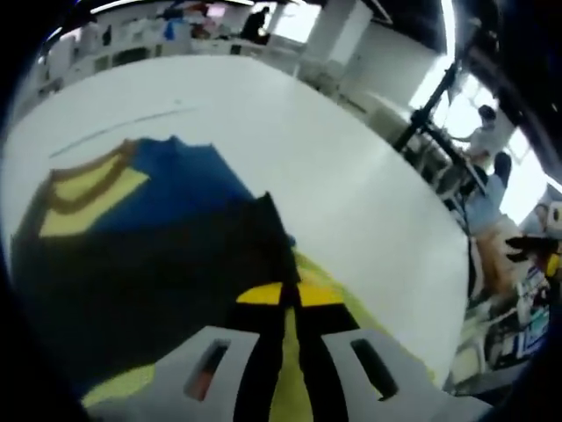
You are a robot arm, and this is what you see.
Give the depth of the point at (363, 87) relative to the camera. Answer in inches. A rough figure will do. The depth at the point at (363, 87) is 144 inches.
What depth would a depth sensor at the camera report for the blue garment seen at (176, 189), in inches? A rough figure will do. Along the camera's viewing axis, the blue garment seen at (176, 189) is 6 inches out.
Checking: how far is the white worktop seen at (351, 176) from my camera right now, in inches? A rough figure will do. The camera is separated from the white worktop seen at (351, 176) by 11 inches.
Given the point at (312, 62) and the point at (383, 100), return the one closer to the camera. Between the point at (383, 100) and the point at (312, 62), the nearer to the camera turns out to be the point at (383, 100).
Using depth, how far is the blue garment seen at (176, 189) from the point at (363, 87), in inches? A rough figure will do. The blue garment seen at (176, 189) and the point at (363, 87) are 195 inches apart.
Is the point at (176, 270) nearer the camera than the point at (273, 150), or is it the reverse? Out of the point at (176, 270) and the point at (273, 150), closest to the camera is the point at (176, 270).
how far behind the point at (366, 267), depth-wise, is the point at (344, 147), in inches? A rough figure will do. Subtracting the depth of the point at (366, 267) from that of the point at (344, 147) gives 6 inches.
